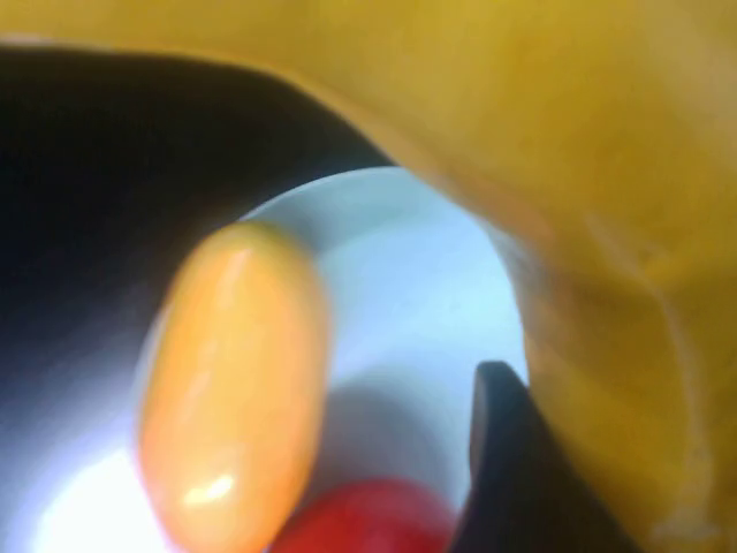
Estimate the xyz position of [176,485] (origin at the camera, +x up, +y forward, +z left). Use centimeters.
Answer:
(-5.9, 21.3, 5.7)

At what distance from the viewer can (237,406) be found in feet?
0.687

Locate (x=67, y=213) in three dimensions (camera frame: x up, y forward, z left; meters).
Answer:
(0.026, 0.236, 0.100)

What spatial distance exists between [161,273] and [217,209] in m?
0.030

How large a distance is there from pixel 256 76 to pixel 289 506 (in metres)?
0.146

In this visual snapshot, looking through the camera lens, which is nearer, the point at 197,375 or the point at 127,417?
the point at 197,375

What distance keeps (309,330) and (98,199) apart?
0.087 meters

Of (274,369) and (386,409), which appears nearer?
(274,369)

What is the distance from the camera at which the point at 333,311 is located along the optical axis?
265 mm

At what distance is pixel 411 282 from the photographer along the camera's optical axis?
26.9 cm

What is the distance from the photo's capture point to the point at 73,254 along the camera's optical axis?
0.239 metres

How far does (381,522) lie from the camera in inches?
9.28

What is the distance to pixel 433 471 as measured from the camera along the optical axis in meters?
0.286

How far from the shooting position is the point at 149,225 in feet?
0.795

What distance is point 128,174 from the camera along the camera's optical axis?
0.238 meters

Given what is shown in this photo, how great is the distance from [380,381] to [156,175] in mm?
114

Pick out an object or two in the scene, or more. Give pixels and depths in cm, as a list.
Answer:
- oval fruit [229, 380]: 20.9 cm
